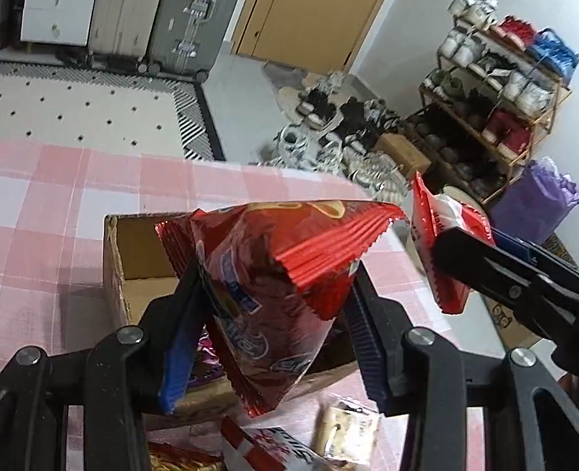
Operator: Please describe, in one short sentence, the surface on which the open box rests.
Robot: The open box rests on a surface with a pale pink checked pattern.
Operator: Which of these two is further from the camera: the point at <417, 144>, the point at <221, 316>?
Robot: The point at <417, 144>
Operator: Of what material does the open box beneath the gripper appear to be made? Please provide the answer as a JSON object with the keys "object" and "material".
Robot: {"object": "open box", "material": "cardboard"}
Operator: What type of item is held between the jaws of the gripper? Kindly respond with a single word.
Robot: Packet
